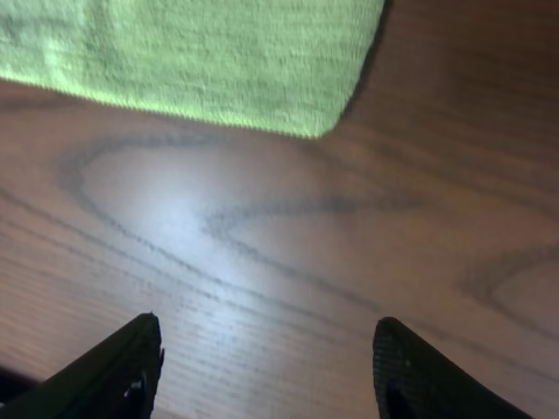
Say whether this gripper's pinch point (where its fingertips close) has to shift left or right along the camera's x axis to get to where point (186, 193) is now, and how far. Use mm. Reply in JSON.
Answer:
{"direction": "left", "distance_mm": 48}

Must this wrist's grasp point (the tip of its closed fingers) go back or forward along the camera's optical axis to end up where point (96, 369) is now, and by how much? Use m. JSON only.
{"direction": "back", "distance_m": 0.025}

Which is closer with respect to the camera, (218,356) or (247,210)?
(247,210)

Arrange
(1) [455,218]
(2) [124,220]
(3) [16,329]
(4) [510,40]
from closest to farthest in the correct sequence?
(4) [510,40] < (1) [455,218] < (2) [124,220] < (3) [16,329]

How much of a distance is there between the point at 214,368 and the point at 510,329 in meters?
0.171

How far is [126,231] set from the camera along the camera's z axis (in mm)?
222

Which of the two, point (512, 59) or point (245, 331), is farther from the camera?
point (245, 331)

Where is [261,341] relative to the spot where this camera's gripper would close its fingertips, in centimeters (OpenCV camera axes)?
(-0.7, 4.6, 13.3)

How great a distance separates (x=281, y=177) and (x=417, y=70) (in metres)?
0.083

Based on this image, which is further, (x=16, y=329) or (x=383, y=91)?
(x=16, y=329)

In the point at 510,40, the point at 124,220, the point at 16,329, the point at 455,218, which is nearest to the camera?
the point at 510,40

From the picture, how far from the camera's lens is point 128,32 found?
0.188 metres

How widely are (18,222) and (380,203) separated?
8.70 inches

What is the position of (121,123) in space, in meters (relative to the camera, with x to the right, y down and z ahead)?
(-0.087, -0.047, 0.204)

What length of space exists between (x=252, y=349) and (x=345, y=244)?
89 millimetres

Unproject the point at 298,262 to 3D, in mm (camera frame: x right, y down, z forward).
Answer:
(10, 30, 211)

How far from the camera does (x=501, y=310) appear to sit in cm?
20.1

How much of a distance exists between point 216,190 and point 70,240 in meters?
0.102

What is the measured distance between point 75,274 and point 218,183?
0.380ft

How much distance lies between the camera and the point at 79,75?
0.646ft

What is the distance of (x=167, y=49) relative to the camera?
188 mm

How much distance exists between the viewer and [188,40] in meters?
0.185

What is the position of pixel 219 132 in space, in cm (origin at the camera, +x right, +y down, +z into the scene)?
(-3.2, -4.1, 19.8)

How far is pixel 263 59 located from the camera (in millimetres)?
184

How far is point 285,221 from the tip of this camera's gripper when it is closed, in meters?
0.115

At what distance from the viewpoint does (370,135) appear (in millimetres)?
188

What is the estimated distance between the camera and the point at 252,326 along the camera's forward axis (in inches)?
8.90
